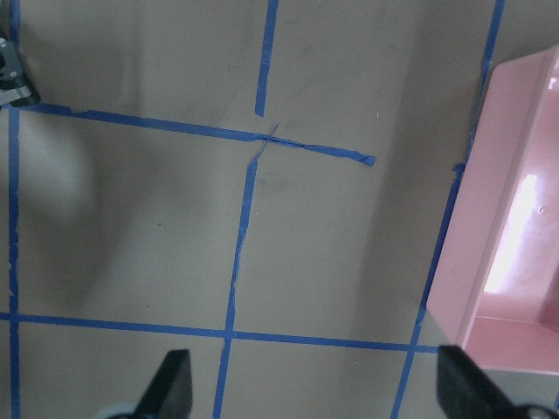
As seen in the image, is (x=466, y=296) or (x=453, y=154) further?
(x=453, y=154)

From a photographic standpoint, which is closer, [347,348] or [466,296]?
[466,296]

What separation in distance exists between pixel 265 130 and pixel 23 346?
372 mm

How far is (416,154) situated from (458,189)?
69mm

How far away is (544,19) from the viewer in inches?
16.98

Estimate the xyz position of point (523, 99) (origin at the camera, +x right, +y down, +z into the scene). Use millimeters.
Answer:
(226, -104, 376)

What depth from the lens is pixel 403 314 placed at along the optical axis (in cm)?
50.4

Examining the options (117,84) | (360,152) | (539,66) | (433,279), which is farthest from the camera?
(433,279)

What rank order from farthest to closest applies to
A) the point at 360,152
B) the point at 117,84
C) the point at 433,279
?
1. the point at 433,279
2. the point at 360,152
3. the point at 117,84

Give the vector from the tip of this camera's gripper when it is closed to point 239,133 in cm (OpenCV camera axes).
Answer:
(-5.6, -14.0, 26.9)

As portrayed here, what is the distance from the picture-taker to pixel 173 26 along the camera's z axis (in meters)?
0.398

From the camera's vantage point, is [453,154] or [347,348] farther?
[347,348]

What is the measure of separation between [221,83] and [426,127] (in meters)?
0.228

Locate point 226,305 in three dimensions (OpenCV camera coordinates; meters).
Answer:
(-0.063, 0.112, 0.476)

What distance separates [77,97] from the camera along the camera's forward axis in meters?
0.405

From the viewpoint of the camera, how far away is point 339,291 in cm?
48.7

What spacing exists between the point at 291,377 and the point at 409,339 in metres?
0.157

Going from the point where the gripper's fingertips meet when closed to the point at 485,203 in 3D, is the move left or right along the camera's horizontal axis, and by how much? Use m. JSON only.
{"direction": "right", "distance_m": 0.195}

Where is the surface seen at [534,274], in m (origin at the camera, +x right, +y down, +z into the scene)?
(0.319, 0.080, 0.507)

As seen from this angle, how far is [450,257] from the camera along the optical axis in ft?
1.521

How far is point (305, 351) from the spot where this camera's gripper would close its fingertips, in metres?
0.361

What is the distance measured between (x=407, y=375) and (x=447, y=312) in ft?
0.434

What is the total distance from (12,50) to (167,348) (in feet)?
1.127

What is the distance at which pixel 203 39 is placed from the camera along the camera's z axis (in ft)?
1.322

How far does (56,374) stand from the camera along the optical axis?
0.477 m

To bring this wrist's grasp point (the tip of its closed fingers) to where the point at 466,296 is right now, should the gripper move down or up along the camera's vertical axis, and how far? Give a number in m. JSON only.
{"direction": "down", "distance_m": 0.030}

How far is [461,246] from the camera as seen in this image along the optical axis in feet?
1.455
